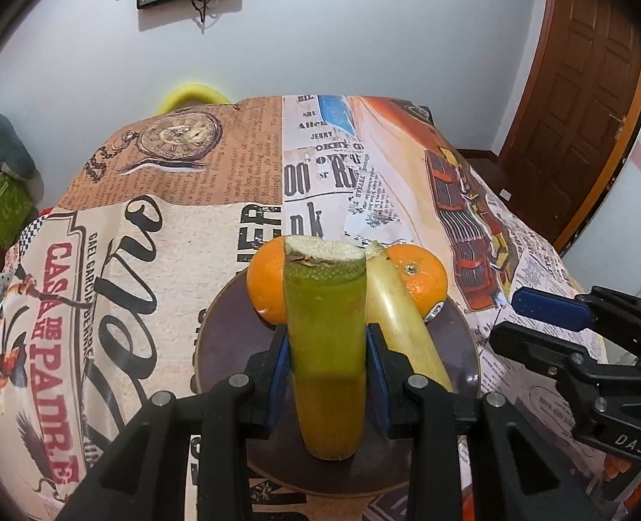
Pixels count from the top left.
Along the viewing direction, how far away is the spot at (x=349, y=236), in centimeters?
24.8 cm

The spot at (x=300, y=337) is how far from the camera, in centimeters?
9.3 cm

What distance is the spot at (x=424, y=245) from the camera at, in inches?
9.4 in

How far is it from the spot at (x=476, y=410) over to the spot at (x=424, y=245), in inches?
7.7 in

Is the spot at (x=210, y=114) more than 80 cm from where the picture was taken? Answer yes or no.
no

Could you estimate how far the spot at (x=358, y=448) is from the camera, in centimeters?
12.0 cm

